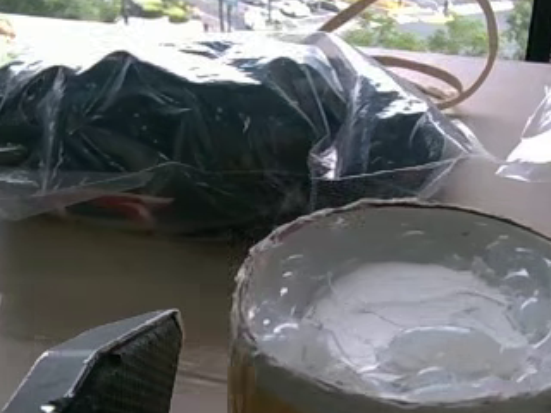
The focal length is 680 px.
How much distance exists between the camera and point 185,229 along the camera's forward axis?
25.4 centimetres

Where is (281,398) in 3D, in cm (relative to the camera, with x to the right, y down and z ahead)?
(0.1, 2.2, 7.8)

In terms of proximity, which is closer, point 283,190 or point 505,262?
point 505,262

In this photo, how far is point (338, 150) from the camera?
0.756 ft

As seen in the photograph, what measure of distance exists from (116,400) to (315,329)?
0.025 meters

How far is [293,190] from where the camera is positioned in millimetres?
230

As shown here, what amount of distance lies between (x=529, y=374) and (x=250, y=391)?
1.31 inches

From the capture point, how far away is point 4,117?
0.817 ft

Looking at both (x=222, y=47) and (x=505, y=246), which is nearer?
(x=505, y=246)

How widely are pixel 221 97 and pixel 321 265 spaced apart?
0.496 ft

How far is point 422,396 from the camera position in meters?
0.074

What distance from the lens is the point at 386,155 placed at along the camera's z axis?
0.235 metres

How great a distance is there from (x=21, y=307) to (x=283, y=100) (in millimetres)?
110

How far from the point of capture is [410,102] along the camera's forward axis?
0.806 feet

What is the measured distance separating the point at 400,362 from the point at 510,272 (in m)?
0.024

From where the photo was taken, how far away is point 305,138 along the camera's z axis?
0.230 metres

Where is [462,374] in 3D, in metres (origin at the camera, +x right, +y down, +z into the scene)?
(0.021, 0.019, 0.073)

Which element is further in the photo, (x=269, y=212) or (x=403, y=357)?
(x=269, y=212)

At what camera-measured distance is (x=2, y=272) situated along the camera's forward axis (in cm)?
25.2

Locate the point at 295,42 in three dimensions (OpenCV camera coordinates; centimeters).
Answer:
(0.8, -6.1, 26.2)
